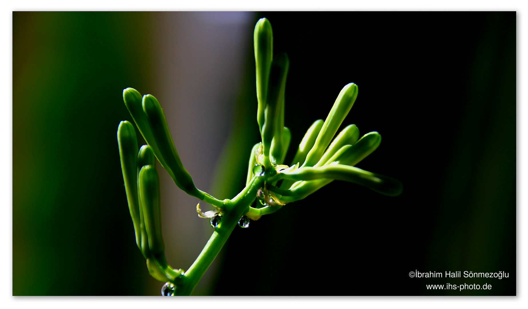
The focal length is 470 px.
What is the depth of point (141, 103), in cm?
7.3
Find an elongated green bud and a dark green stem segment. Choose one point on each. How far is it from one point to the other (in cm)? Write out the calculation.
Elongated green bud: pixel (130, 172), depth: about 7.4 cm
Dark green stem segment: pixel (219, 236), depth: about 7.0 cm
Gap across the image: about 1.7 cm
Depth gap = 7.4 - 7.0 = 0.4 cm
Distance = sqrt(gap across the image^2 + depth gap^2) = sqrt(1.7^2 + 0.4^2) = 1.7 cm
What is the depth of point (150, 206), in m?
0.070
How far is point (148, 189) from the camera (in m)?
0.070
